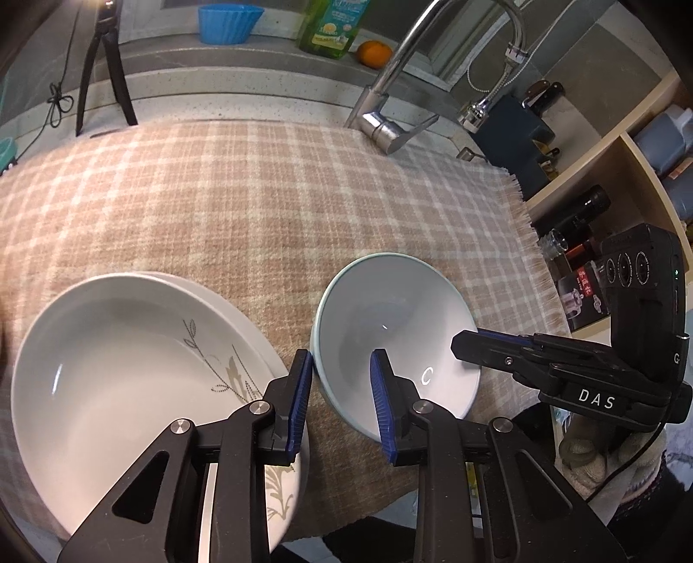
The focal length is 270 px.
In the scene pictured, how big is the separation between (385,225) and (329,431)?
20.6cm

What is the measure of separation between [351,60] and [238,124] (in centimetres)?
29.1

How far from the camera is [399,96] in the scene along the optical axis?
0.432 metres

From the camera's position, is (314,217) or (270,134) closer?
(314,217)

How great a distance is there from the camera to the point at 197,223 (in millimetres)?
192

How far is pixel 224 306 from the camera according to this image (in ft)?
0.491

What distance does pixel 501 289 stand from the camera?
0.331m

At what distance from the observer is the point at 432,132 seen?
528mm

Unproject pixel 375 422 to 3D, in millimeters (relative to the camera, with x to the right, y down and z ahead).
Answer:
(17, 69, 125)

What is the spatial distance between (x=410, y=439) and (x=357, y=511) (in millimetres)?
153

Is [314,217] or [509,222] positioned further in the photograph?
[509,222]

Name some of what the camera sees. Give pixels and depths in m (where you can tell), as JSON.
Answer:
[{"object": "plaid cloth", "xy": [259, 195], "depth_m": 0.226}, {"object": "faucet", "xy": [373, 99], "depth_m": 0.290}, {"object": "blue cup", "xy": [229, 24]}, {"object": "pale blue bowl", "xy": [390, 320], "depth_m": 0.167}, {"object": "orange", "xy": [373, 53]}, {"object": "soap bottle", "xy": [333, 26]}]

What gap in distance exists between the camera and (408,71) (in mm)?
462

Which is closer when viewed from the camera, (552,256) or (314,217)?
(314,217)

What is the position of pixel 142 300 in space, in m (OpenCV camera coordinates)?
(-0.110, 0.007, 0.117)

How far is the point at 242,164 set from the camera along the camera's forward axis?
0.235 metres

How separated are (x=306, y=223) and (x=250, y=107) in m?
0.268

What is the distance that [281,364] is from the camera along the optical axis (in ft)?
0.495
